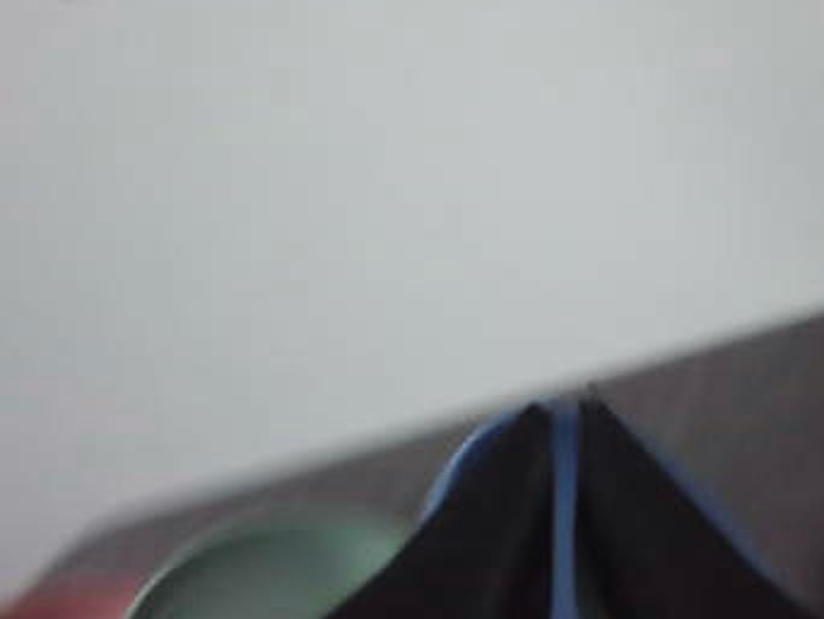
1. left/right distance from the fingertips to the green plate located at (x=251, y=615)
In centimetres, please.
13.1 centimetres left, roughly.
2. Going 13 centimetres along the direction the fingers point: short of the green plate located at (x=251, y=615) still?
yes
